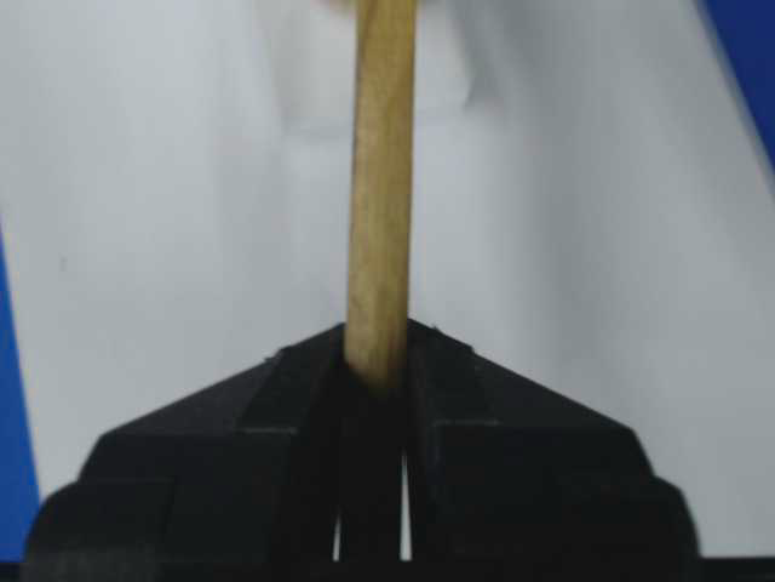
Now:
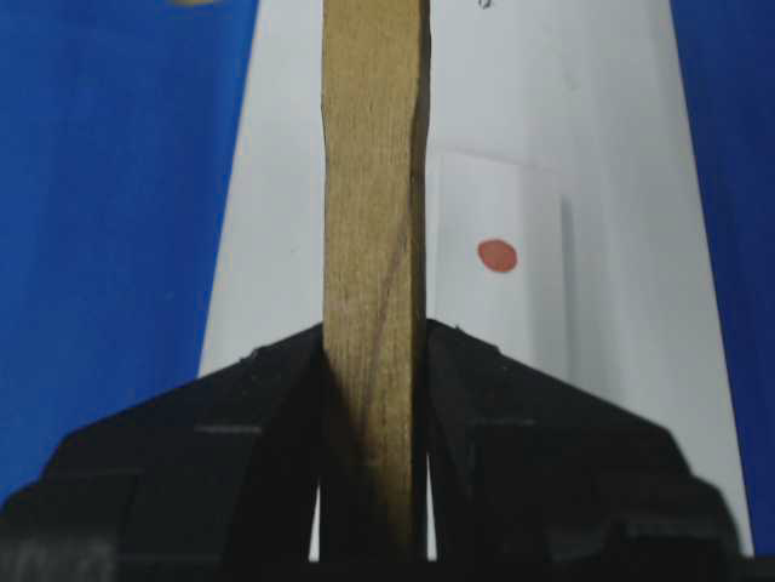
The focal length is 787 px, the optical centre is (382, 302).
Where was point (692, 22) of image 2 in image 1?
out of view
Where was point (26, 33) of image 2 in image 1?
out of view
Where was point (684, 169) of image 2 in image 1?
out of view
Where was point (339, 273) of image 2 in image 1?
moved
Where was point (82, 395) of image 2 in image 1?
out of view
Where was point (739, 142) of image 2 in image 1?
out of view
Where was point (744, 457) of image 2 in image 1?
out of view
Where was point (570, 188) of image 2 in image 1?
out of view
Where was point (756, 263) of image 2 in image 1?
out of view
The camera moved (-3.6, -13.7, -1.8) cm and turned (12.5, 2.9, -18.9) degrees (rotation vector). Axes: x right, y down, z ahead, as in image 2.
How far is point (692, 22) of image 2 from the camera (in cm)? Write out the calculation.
Same point in image 1: out of view, so can't triangulate
Depth ~ 43.1 cm
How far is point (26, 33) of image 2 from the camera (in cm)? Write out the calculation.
Same point in image 1: out of view, so can't triangulate
Depth ~ 33.7 cm
